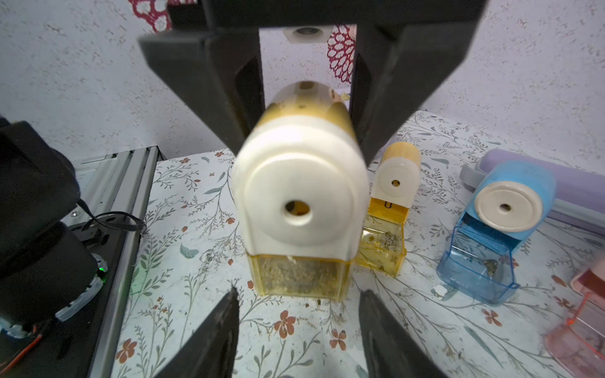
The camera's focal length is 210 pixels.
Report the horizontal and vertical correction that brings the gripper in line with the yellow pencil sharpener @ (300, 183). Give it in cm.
left 0.0 centimeters and up 6.1 centimeters
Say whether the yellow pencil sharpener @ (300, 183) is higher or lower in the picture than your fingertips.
higher
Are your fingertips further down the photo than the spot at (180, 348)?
no
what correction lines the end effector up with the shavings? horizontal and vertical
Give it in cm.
left 0.6 centimeters and up 1.6 centimeters
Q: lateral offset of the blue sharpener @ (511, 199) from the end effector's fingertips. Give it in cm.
right 20.2 centimeters
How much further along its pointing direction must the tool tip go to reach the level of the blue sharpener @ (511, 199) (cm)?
11.5 centimeters
